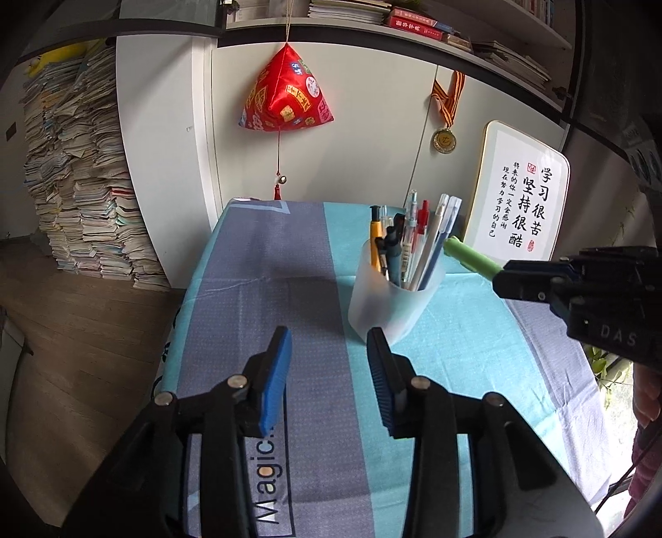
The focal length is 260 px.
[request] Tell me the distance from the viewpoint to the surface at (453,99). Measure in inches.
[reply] 18.2 inches
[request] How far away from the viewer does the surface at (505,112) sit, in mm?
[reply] 476 millimeters
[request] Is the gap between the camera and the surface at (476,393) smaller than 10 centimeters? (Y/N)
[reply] N
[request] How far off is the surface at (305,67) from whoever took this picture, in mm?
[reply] 386 millimeters
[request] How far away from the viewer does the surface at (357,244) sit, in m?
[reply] 0.371 meters
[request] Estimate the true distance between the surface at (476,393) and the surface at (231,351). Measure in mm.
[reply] 259 millimeters
